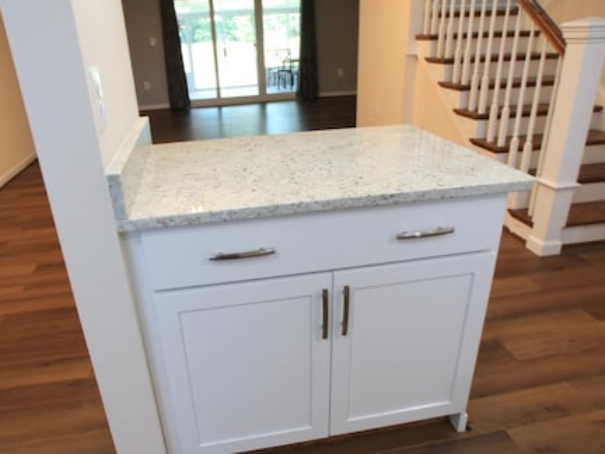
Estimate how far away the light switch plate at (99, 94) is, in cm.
94.8
